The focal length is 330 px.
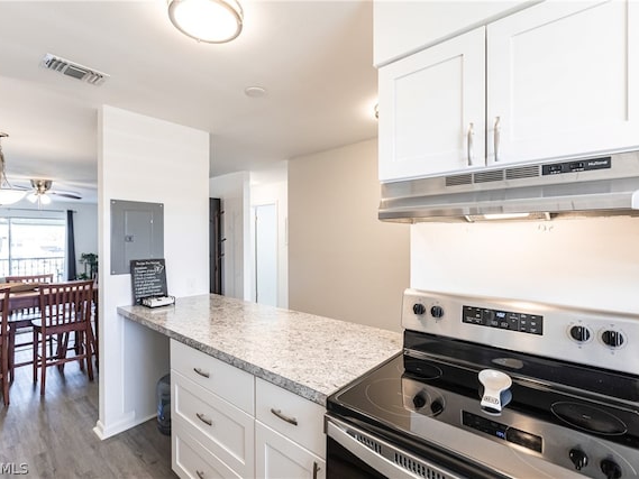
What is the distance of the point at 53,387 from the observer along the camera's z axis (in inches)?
118

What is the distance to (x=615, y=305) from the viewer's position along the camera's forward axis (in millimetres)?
1098

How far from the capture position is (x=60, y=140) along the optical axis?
3128 mm

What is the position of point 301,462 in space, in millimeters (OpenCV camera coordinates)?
(-65, 772, 1128)

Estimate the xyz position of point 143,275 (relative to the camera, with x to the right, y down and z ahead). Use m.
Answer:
(-1.34, 0.27, 2.42)

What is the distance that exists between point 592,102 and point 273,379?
1296 millimetres

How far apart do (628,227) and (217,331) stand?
5.70 feet

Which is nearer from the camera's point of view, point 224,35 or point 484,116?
point 484,116

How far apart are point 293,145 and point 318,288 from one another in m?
1.60

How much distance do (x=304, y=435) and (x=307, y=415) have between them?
74 mm

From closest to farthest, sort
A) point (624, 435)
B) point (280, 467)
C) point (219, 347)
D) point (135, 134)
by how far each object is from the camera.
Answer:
1. point (624, 435)
2. point (280, 467)
3. point (219, 347)
4. point (135, 134)

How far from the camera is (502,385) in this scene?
40.1 inches

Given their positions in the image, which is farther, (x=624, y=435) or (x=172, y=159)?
(x=172, y=159)

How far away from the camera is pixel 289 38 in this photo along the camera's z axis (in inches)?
60.9

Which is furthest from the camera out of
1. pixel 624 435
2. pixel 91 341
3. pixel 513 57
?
pixel 91 341

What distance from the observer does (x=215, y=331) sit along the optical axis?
171 centimetres

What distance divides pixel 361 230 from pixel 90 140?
2836 millimetres

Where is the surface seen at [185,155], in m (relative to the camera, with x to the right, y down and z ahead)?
(-1.14, -0.72, 2.75)

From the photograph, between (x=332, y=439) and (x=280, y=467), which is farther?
(x=280, y=467)

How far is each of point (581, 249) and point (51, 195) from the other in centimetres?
839

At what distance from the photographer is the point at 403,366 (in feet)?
4.21

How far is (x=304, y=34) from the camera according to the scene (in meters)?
1.51

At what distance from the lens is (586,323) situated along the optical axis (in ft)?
3.44
